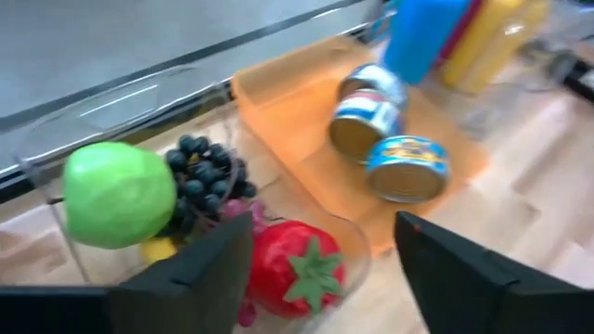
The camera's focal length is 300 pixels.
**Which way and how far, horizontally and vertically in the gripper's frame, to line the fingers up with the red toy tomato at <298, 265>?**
left 1.1 centimeters / down 6.5 centimeters

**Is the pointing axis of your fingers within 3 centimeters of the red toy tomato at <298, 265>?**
no

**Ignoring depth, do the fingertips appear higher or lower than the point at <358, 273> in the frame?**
higher

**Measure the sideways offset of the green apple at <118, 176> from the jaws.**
left 13.4 centimeters

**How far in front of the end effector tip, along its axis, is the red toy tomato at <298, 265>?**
6.0 centimeters

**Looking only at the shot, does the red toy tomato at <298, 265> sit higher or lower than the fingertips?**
lower

